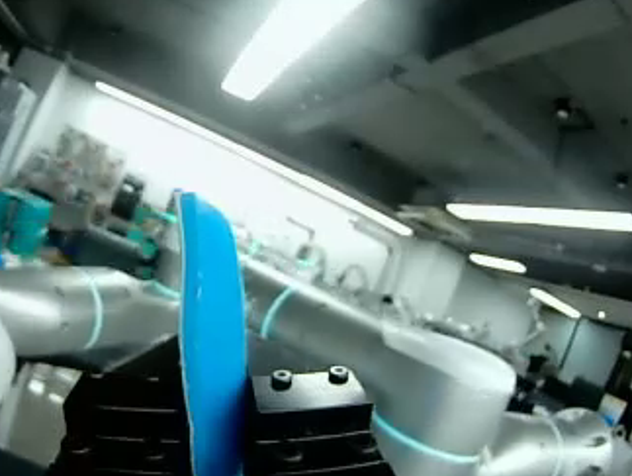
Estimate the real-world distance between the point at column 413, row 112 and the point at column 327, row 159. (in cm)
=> approximately 161.2 cm
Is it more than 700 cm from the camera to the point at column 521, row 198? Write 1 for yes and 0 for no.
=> 0
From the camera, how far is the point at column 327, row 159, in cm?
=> approximately 521.3 cm
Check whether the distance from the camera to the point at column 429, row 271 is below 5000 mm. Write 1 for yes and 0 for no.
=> 0
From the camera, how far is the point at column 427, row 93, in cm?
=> approximately 337.6 cm
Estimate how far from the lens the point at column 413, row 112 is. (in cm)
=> approximately 384.5 cm
